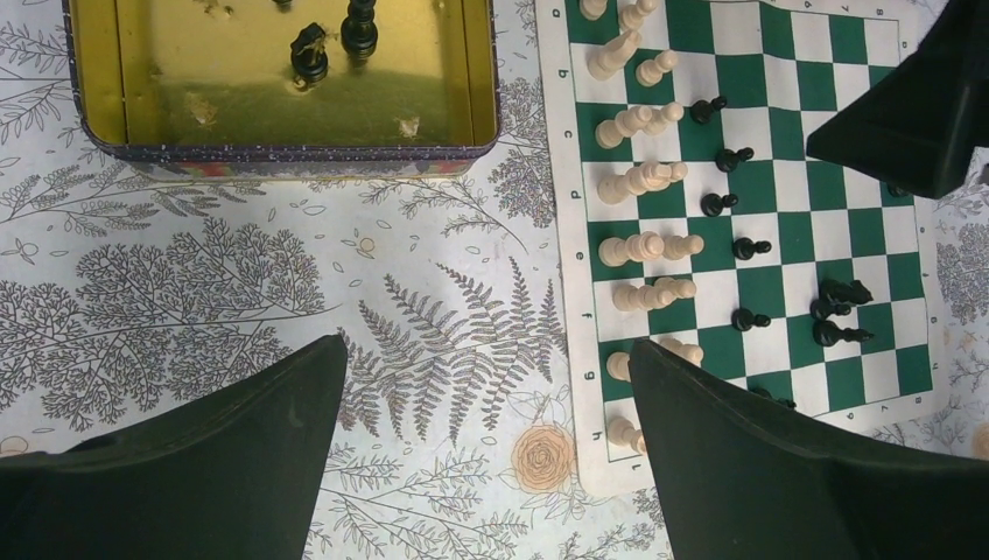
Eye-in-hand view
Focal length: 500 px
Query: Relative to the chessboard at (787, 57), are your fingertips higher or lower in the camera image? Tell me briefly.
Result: The fingertips are lower in the camera image.
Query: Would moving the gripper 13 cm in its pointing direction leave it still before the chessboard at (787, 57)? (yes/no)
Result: Yes
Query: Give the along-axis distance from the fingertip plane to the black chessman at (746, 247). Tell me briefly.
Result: 15.4 cm along the approach axis.
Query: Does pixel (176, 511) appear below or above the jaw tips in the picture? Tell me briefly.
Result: Pixel (176, 511) appears below the jaw tips in the picture.
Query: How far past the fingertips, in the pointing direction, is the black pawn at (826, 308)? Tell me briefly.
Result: Close to 13.5 cm.
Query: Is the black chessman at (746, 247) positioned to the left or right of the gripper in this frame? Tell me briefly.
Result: Should be right.
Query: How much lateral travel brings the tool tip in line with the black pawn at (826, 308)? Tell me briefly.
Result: 23.7 cm to the right.
